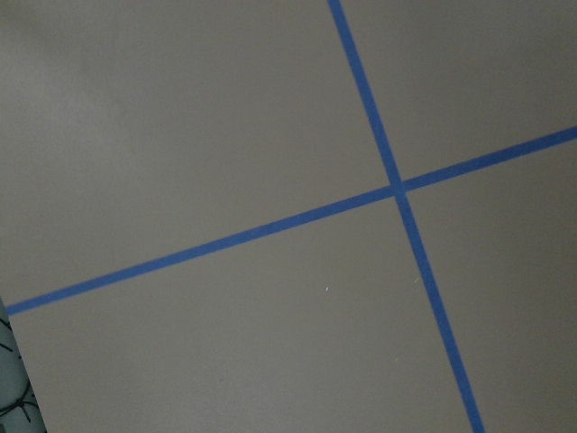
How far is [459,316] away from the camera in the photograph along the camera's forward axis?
37.3 centimetres

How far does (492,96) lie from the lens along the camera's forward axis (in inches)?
14.85

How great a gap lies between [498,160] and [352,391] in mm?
245

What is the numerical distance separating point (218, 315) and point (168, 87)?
21.3 centimetres

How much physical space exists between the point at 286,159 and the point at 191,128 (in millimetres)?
91

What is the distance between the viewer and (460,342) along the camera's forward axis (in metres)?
0.372

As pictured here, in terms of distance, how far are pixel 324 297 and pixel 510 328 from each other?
16.8cm

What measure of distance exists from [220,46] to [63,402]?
0.354 meters

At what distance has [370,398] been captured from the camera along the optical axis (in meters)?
0.373

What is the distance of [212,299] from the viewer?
37.8cm

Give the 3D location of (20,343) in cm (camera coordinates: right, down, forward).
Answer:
(-24.5, 11.4, 38.0)

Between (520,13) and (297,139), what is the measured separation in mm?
233

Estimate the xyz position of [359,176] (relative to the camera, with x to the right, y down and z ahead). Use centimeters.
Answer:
(6.4, -3.8, 37.8)

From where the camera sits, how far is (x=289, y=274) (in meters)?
0.377

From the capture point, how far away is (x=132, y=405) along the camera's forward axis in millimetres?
376

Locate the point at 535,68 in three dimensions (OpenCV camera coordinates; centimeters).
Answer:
(22.4, -13.6, 37.7)

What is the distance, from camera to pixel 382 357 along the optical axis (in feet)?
1.225

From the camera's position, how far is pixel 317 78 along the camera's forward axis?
38.1cm
